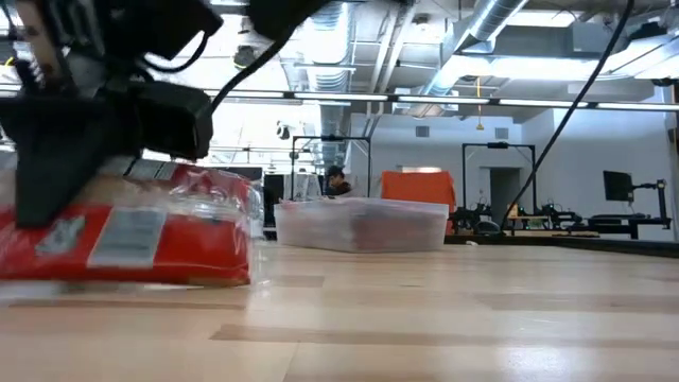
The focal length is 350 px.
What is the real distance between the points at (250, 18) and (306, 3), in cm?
2.3
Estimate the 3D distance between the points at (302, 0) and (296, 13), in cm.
0.6
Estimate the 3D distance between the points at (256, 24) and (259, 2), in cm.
0.8
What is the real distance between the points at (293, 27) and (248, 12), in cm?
1.8
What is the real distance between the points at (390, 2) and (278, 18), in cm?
11.5
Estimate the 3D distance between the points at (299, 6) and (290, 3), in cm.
0.9
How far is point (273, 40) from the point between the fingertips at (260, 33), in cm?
0.6
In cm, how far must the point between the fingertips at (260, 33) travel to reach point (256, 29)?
0.6
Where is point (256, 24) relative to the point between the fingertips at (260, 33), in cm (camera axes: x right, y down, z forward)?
0.0, -0.1, -0.6
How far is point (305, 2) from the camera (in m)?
0.137
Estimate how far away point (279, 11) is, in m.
0.128
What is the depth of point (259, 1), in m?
0.129
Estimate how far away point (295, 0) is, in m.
0.130
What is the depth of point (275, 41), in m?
0.139
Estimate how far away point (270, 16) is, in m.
0.129
